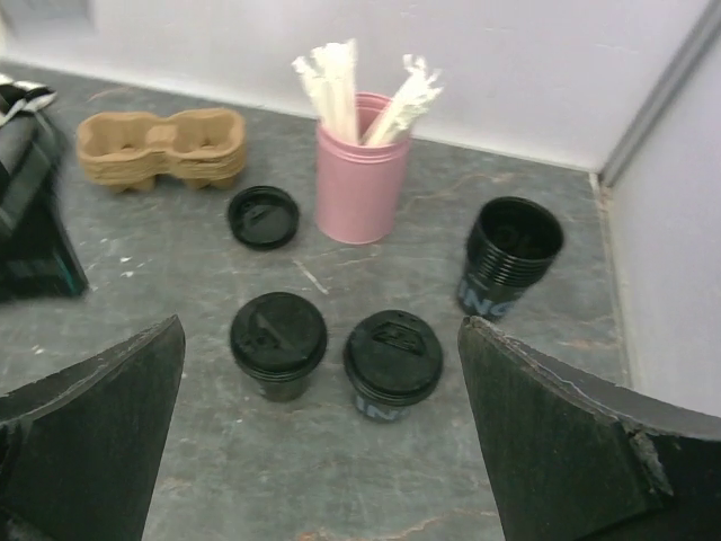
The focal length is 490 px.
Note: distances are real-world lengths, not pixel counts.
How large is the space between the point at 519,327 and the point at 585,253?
169 mm

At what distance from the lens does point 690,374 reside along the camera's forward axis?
1.681 feet

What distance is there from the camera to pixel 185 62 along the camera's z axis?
2.595 feet

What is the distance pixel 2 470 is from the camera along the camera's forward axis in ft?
0.20

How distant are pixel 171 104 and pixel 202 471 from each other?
0.60m

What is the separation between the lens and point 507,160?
2.544 feet

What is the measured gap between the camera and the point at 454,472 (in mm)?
474

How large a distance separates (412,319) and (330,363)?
0.13 meters

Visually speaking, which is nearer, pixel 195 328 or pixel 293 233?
pixel 195 328

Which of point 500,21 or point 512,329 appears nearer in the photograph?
point 512,329

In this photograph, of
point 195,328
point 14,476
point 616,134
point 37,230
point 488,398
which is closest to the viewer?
point 14,476

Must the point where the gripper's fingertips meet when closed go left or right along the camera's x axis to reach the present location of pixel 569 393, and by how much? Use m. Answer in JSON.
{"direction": "right", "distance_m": 0.050}

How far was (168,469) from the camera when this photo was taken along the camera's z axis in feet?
1.46

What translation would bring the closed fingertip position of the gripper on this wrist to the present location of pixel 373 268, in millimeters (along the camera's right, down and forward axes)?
(27, -19, 467)

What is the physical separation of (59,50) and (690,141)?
98.0 cm

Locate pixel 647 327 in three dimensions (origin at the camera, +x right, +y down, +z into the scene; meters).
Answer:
(0.335, 0.067, 0.594)

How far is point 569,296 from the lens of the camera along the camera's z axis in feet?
2.04

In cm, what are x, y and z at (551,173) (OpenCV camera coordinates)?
(29.1, -14.9, 76.8)

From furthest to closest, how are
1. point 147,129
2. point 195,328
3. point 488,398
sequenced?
point 147,129 > point 195,328 > point 488,398

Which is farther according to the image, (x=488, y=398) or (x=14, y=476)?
(x=488, y=398)

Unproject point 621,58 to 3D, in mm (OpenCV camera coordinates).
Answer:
(346, -284, 673)

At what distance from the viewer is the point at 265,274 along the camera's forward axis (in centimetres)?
59.3

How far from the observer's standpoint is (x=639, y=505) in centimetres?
6.7

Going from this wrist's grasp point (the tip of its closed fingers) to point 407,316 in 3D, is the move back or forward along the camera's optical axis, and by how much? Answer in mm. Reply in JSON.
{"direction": "forward", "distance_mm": 302}

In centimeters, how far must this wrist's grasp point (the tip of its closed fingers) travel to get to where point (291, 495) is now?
35.5

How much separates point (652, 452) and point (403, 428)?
1.482 feet

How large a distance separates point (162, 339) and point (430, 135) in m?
0.73
